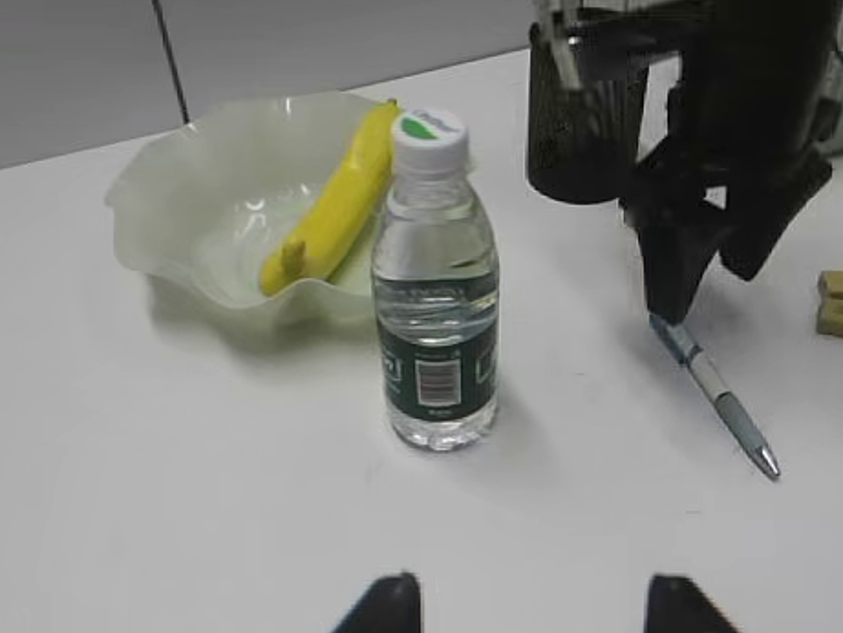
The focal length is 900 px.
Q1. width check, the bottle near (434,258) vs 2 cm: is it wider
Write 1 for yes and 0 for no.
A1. 1

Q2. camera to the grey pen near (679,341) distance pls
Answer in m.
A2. It's 0.508 m away.

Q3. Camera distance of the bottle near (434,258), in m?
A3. Around 0.378 m.

